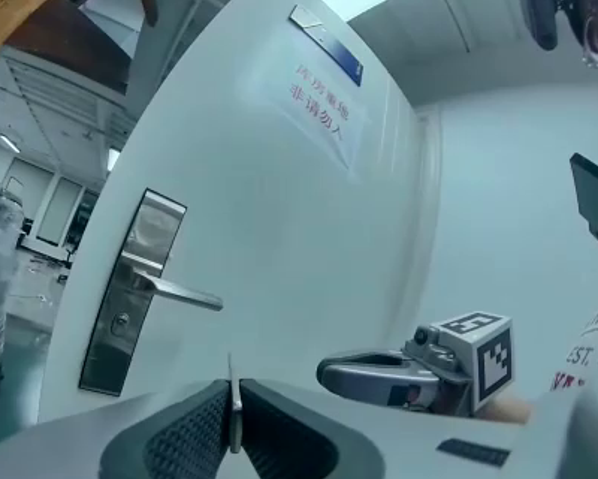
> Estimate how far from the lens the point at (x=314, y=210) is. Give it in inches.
20.7 in.
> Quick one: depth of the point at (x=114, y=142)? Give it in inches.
97.4 in.
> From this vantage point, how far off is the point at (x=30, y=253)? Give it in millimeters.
2381 mm.
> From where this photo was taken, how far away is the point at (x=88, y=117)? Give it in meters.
1.983 m.
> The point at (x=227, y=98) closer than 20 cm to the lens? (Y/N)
N.
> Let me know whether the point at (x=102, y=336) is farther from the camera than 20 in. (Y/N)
N.
